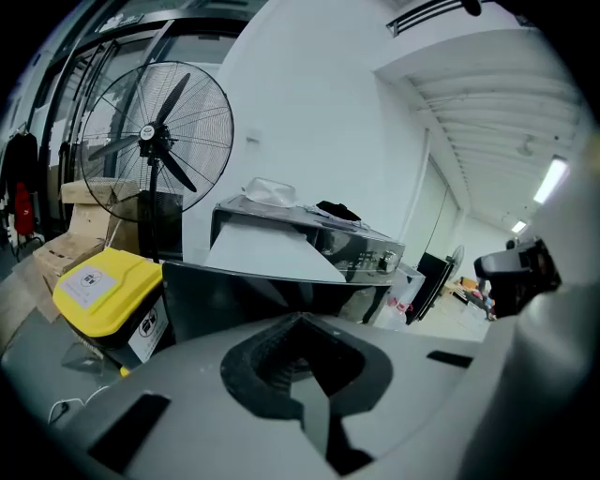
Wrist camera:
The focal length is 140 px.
Depth reading at the panel seen at (235, 295)? Answer: 10.1 cm
What's the z-distance of the surface at (209, 174) from the camera? Answer: 59.6 cm
What depth does the camera see the surface at (416, 200) at? Answer: 148.9 cm
What's the depth of the surface at (401, 194) in this frame? Answer: 141.9 cm
Distance of the surface at (391, 168) from camera < 290 cm? Write 1 for yes and 0 for no. Answer: 1
What's the range from the camera to the surface at (316, 180)? Answer: 104.1 cm
What is the true 3D distance from the surface at (316, 180) to the surface at (391, 168)? Answer: 90.8 cm
Find out if the surface at (309, 166) is farther than 77 cm from the camera
Write 1 for yes and 0 for no. Answer: 1
